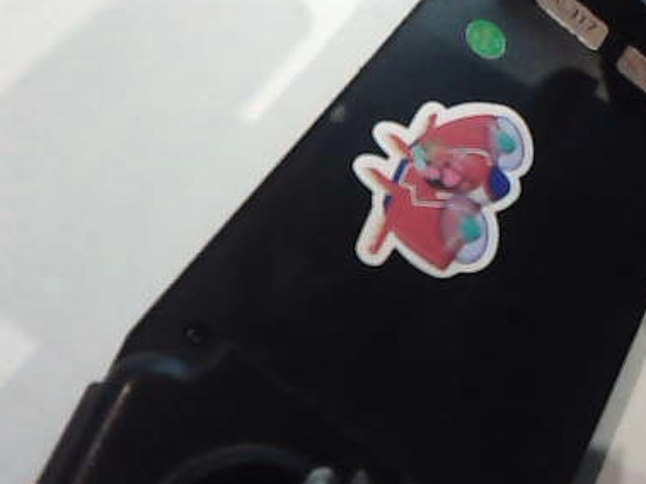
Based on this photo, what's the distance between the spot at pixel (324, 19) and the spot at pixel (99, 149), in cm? Roughly 6.5 centimeters.
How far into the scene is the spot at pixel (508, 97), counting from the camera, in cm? It's about 16.8 centimeters away.
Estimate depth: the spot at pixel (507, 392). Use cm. It's roughly 14.4 centimeters from the lens.
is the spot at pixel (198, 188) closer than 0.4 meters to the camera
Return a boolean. true
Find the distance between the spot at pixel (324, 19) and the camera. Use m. 0.192 meters, roughly.
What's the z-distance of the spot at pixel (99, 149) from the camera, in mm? Depth: 164 millimeters.
